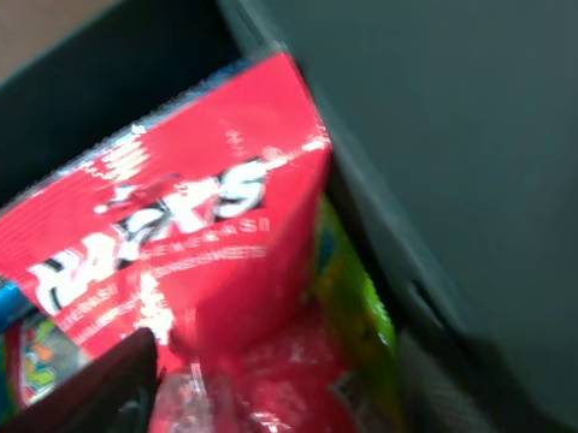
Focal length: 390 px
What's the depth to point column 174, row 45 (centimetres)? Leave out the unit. 14.6
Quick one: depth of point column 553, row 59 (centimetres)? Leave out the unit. 13.0
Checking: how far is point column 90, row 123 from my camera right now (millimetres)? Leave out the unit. 159
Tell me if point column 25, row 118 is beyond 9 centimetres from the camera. Yes.
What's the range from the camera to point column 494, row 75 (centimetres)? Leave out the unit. 12.2
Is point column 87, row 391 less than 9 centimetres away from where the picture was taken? Yes.
